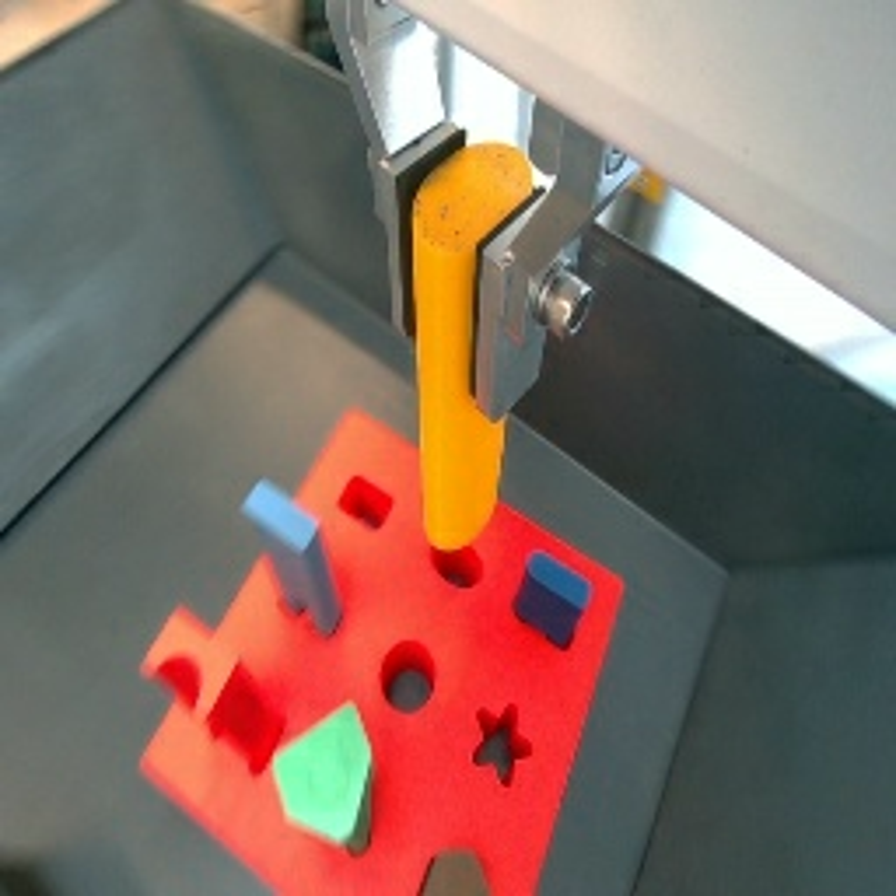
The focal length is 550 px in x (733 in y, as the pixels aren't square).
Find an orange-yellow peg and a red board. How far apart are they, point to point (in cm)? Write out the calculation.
Orange-yellow peg: at (477, 187), depth ≈ 12.7 cm
Red board: at (432, 796), depth ≈ 32.4 cm
Offset in the image plane ≈ 20.2 cm
Depth offset = 32.4 − 12.7 = 19.7 cm
Total distance = √(offset in the image plane² + depth offset²) = √(20.2² + 19.7²) = 28.2 cm
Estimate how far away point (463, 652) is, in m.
0.360
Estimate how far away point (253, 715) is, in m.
0.288
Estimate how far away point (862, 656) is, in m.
0.334
